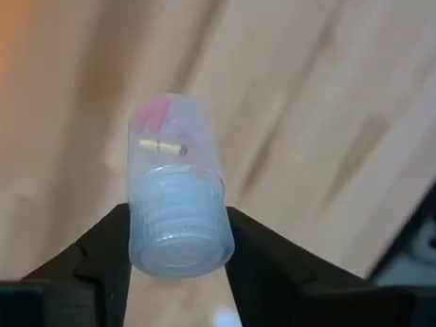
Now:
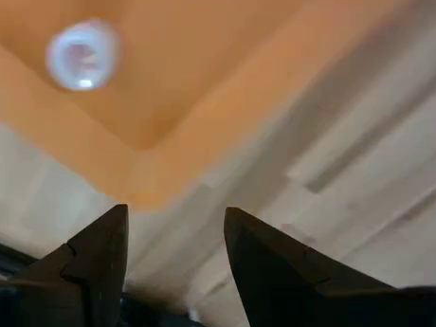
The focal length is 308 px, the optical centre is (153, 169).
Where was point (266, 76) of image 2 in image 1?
[37, 73]
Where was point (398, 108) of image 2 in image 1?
[186, 75]
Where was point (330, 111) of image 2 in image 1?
[120, 93]
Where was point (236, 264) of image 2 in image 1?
on the gripper
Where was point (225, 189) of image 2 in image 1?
[52, 200]
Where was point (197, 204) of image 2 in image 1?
[31, 225]
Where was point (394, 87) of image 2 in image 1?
[171, 56]
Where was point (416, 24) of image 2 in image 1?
out of view
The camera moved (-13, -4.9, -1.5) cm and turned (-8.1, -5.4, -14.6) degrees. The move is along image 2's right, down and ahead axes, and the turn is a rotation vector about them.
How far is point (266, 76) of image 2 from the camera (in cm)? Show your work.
Same point in image 1: (37, 73)
Lens distortion: small
Without the rotation = (37, 73) rotated by (8.1, 5.4, 14.6) degrees = (97, 2)
Disparity in x = 97 - 266 = -169 px
Pixels from centre = 97 - 153 = -56 px
Depth = (focal length * move right - pixels from centre * move ahead) / disparity = (308 * (-13) - (-56) * (-1.5)) / (-169) = (-4004 - 84) / (-169) = -4088 / (-169) = 24.2 cm
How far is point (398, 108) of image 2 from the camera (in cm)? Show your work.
Same point in image 1: (186, 75)
Lens distortion: too large to triangulate
Depth by eye: about 25.2 cm
